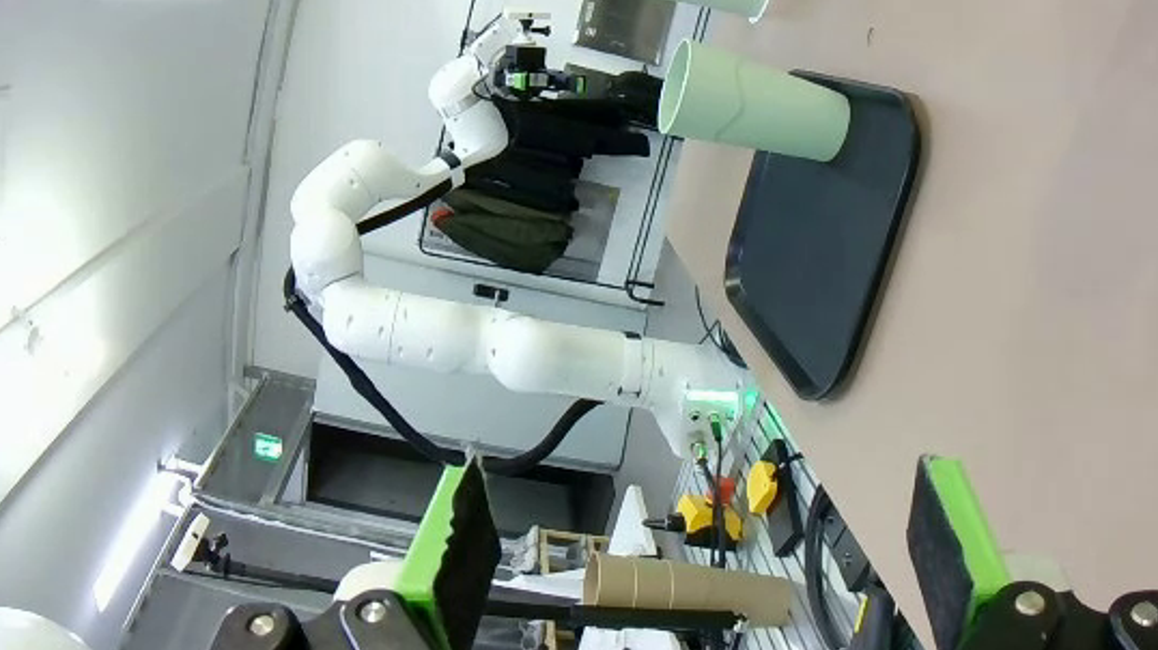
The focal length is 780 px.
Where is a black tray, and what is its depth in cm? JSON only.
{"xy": [814, 237], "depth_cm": 70.4}
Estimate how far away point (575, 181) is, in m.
4.504
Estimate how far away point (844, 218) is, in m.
0.655
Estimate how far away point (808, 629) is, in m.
0.845
